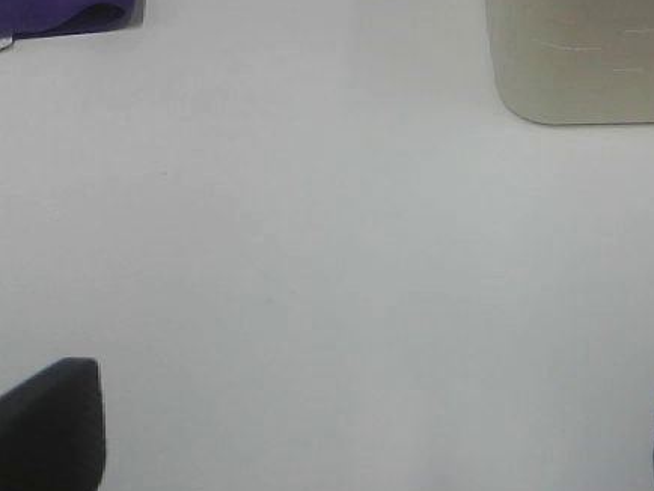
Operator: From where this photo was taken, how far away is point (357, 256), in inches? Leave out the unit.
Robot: 14.9
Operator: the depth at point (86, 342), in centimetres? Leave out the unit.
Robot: 36.9
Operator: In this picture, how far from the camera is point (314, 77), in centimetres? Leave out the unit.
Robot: 44.3
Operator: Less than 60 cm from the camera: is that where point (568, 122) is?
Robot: yes
